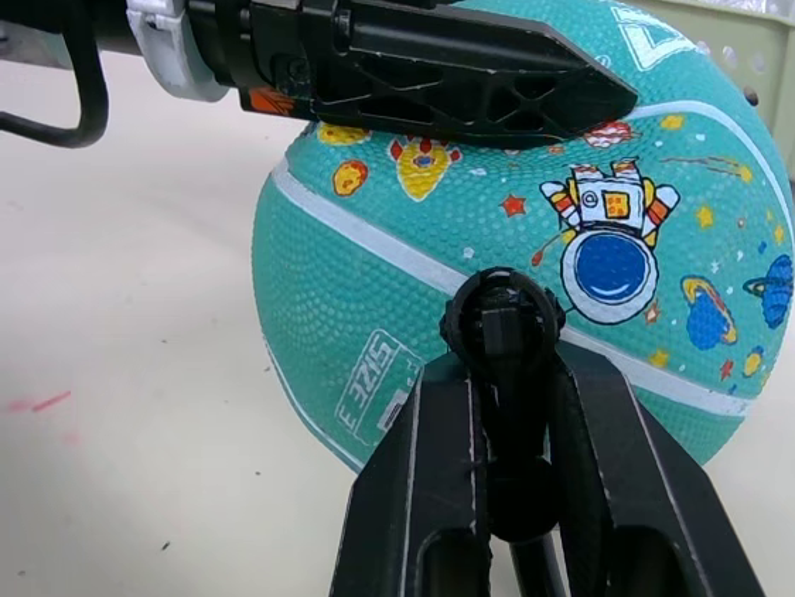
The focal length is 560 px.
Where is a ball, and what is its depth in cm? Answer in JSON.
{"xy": [652, 218], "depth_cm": 11.6}
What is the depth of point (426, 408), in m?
0.077
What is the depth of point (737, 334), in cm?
12.3
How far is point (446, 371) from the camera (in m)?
0.089
